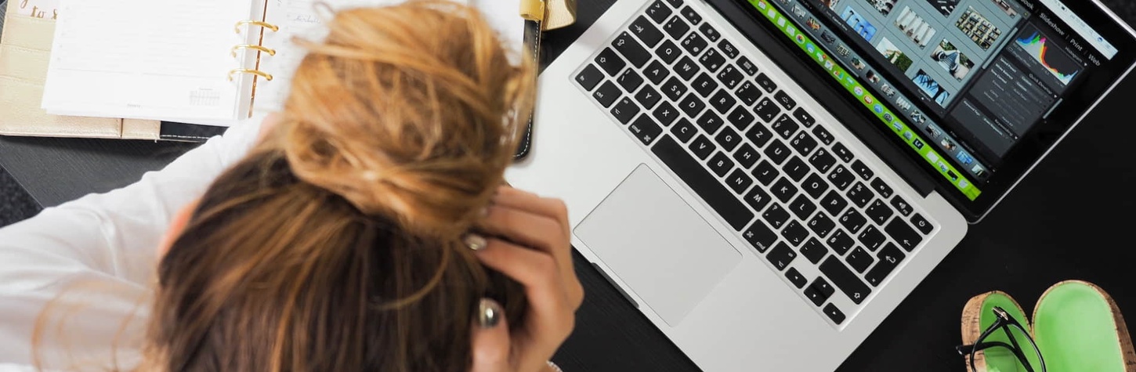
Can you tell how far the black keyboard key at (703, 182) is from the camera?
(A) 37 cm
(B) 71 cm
B
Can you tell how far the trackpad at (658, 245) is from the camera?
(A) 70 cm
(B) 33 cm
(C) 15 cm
A
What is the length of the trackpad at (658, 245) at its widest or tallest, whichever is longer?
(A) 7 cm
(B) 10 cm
B
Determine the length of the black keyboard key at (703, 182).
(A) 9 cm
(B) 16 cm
A
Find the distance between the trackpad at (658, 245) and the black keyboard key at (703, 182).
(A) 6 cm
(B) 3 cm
A
